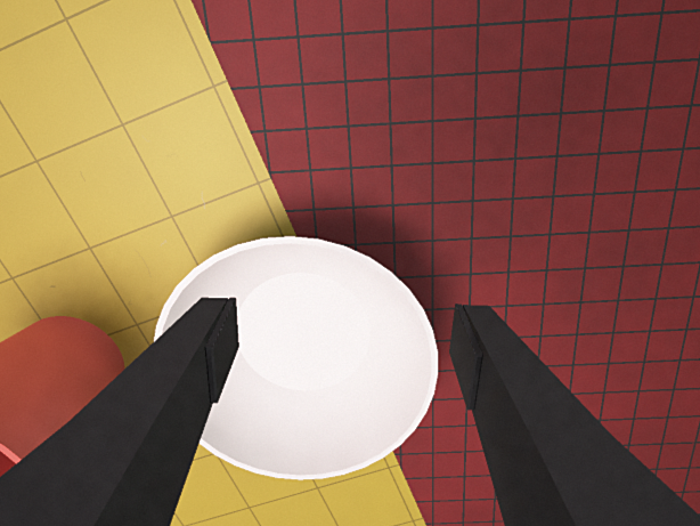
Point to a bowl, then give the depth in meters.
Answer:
(312, 357), 0.281 meters

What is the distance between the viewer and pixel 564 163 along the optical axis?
9.60 inches

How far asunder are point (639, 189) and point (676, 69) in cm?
5.5

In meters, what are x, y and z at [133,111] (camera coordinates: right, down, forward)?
(-0.099, -0.070, 0.238)

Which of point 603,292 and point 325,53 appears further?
point 603,292

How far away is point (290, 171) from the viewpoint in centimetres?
24.8

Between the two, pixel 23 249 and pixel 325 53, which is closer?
pixel 325 53

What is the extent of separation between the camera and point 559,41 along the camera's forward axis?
0.224 m

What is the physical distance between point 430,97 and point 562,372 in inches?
6.63

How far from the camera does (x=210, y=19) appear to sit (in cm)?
22.3

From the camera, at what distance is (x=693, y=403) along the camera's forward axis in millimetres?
294

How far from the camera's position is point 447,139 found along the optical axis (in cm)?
24.1

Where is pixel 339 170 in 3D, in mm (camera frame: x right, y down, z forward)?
(-5, -44, 247)

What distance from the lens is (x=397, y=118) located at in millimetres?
237

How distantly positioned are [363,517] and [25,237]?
0.842ft

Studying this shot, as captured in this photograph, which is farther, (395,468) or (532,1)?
(395,468)

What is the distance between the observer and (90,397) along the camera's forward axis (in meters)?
0.245

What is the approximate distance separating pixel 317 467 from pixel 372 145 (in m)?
0.167

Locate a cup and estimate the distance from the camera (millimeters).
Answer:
[43,383], 224 millimeters
